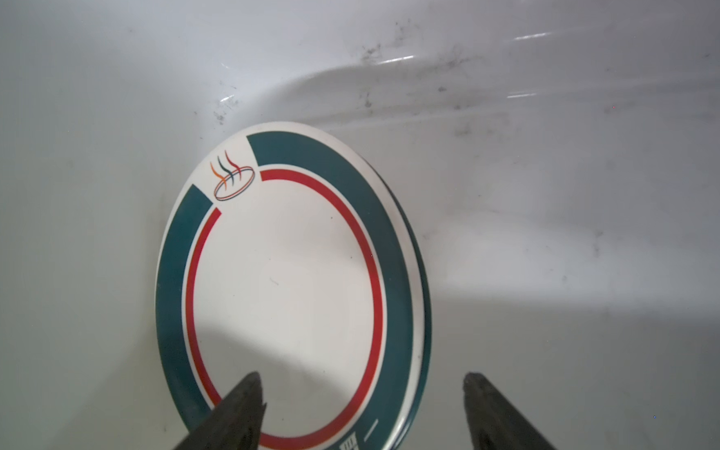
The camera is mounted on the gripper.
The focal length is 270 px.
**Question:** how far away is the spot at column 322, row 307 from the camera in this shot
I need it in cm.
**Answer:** 13.7 centimetres

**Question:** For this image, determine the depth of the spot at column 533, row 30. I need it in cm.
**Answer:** 14.0 centimetres

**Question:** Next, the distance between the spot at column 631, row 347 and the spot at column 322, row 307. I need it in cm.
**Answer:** 15.0 centimetres

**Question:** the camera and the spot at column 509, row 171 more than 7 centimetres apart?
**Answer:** yes

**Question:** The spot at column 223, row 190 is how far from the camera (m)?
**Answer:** 0.166 metres

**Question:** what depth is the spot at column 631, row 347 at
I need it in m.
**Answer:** 0.131 metres

